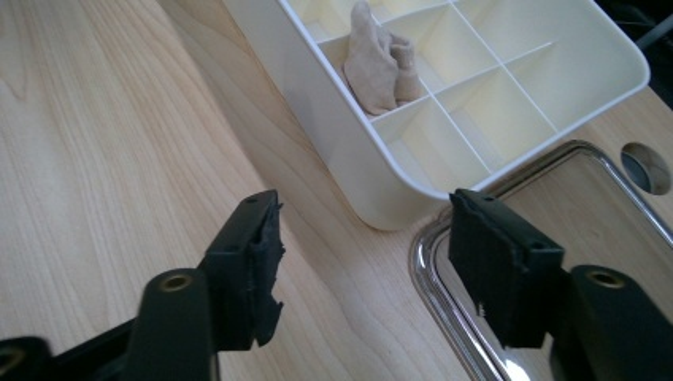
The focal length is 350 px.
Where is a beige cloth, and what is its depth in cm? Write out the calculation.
Pixel: (380, 67)
Endpoints: (344, 63), (413, 49)
Span in pixels = √((413 − 344)² + (63 − 49)²) = 70 px
Physical span ≈ 4.0 cm
Depth = focal length × physical span ÷ span in pixels = 350 × 4.0 ÷ 70 = 20.0 cm
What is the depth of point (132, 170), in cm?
19.6
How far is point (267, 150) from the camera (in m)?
0.22
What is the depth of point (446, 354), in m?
0.20
